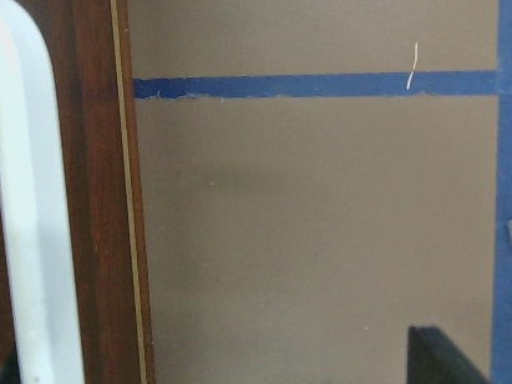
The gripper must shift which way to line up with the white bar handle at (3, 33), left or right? left
